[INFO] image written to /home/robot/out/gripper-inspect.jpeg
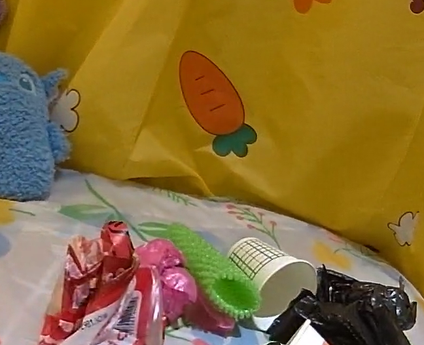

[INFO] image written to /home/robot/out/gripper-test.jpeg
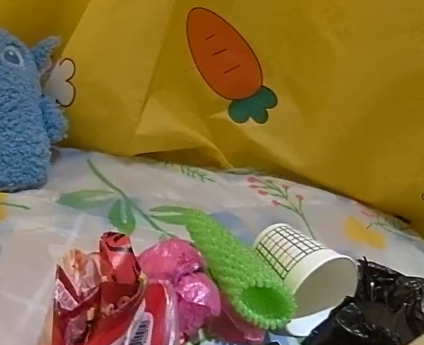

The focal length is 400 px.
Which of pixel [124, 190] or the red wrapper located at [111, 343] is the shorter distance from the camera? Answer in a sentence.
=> The nearer one is the red wrapper located at [111, 343].
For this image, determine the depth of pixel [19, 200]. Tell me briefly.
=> Approximately 32.1 centimetres.
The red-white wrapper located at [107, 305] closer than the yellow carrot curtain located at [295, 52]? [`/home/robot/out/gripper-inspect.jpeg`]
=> Yep
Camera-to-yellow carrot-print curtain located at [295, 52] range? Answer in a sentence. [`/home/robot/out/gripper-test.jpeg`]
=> Its depth is about 48.9 centimetres.
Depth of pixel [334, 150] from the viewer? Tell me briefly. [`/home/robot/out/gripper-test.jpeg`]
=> Around 51.1 centimetres.
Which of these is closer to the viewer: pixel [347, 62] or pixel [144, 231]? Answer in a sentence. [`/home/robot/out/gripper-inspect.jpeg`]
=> It looks like pixel [144, 231] is nearer.
